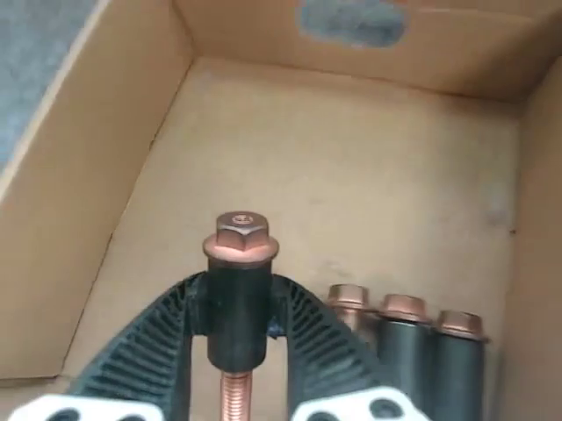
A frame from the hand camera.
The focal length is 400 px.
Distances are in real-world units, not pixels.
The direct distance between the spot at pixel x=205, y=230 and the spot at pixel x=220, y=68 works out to 0.103 m.
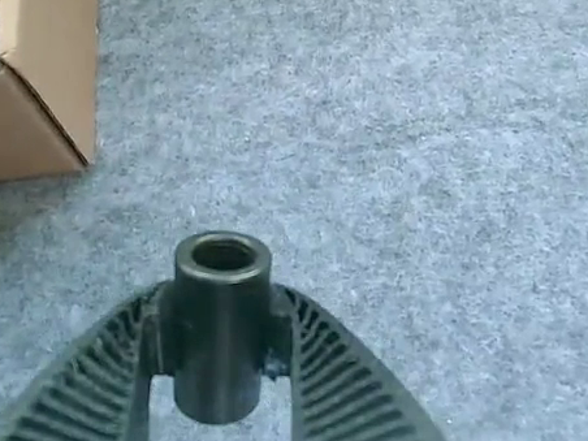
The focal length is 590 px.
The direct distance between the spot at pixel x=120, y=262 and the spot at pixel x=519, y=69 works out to 0.162 m.
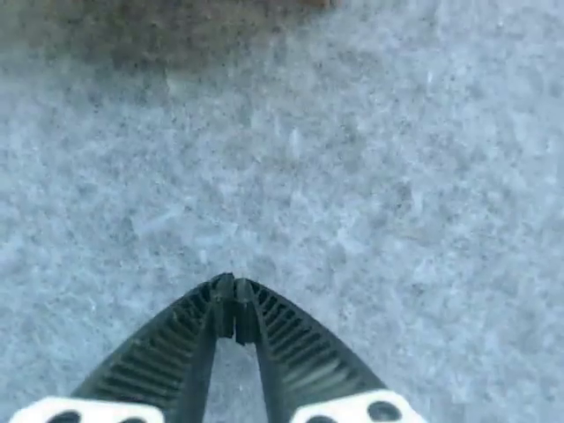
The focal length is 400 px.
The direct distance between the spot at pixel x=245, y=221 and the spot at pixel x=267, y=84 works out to 0.050 m.
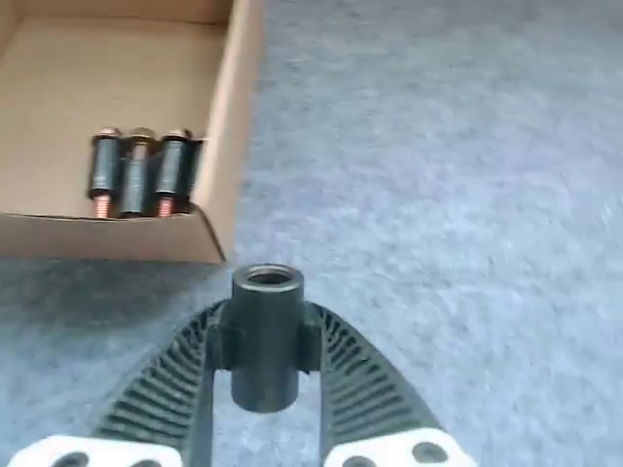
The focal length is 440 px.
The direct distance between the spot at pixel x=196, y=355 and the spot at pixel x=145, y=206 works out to 0.151 m.
